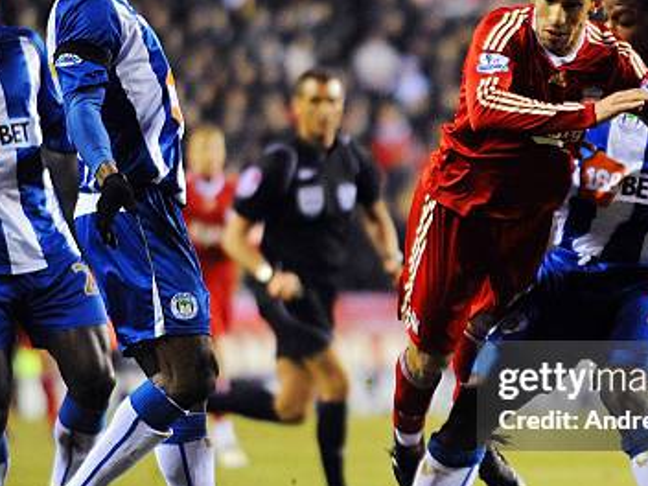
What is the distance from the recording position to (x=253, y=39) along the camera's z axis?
47.8 metres

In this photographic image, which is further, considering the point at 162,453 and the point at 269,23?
the point at 269,23

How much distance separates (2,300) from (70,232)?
2.39ft

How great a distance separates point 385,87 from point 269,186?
22885 millimetres

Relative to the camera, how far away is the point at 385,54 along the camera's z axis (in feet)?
157

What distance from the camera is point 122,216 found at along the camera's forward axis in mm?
14340

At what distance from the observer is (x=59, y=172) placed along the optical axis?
16705 mm

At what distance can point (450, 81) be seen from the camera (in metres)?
47.7

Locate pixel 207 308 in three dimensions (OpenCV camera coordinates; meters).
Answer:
(-0.44, 0.24, 14.55)

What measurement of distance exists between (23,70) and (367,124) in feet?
96.3

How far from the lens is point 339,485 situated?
24120mm

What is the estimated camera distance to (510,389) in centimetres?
1575

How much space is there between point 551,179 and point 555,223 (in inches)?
50.9

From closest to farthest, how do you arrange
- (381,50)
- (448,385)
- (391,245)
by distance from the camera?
(391,245)
(448,385)
(381,50)

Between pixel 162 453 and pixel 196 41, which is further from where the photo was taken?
pixel 196 41

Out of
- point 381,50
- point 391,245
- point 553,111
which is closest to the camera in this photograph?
point 553,111

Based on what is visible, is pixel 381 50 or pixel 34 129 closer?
pixel 34 129

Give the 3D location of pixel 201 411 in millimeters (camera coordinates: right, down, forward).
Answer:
(-468, 644, 14927)

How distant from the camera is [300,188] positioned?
82.7 ft

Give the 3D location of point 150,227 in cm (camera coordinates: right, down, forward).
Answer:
(-64, -6, 1439)

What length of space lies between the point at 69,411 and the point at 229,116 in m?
27.4

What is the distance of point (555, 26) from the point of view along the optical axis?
14540 millimetres

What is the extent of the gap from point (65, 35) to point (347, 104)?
31.2m
